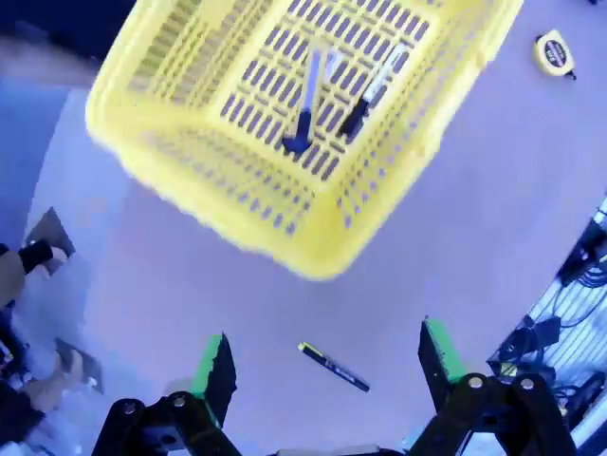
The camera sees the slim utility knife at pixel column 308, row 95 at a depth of 38.5 cm.
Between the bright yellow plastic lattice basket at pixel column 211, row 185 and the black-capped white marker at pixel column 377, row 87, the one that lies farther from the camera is the black-capped white marker.
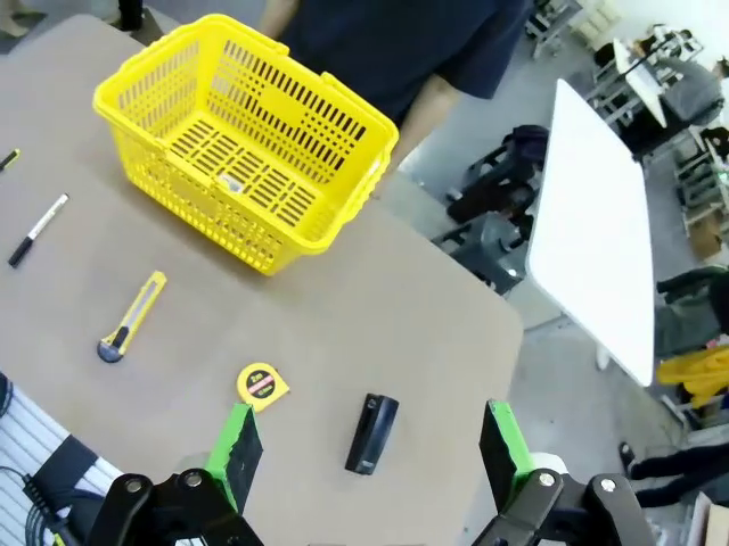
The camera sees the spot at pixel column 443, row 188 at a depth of 222.1 cm.
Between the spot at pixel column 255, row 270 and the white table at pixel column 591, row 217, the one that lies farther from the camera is the white table at pixel column 591, row 217.
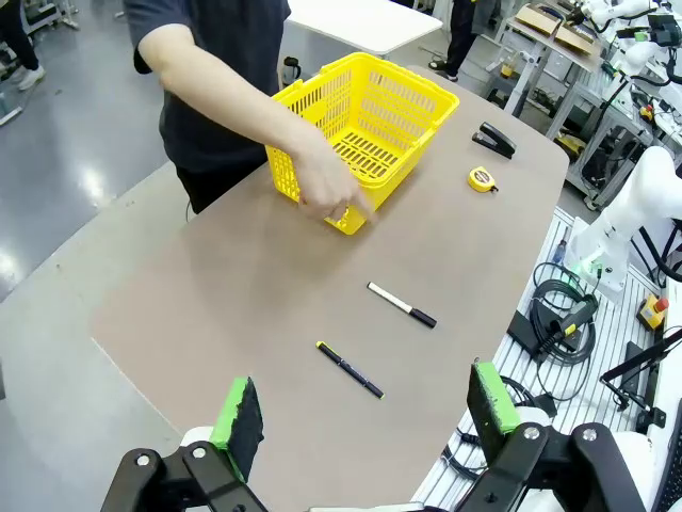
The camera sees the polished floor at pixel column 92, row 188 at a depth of 180.5 cm.
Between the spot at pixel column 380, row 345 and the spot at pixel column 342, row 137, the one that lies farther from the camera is the spot at pixel column 342, row 137.
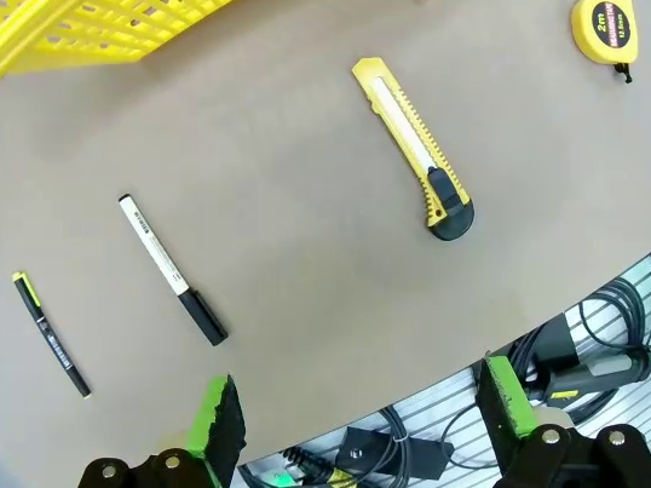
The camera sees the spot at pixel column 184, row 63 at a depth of 29.4 cm.
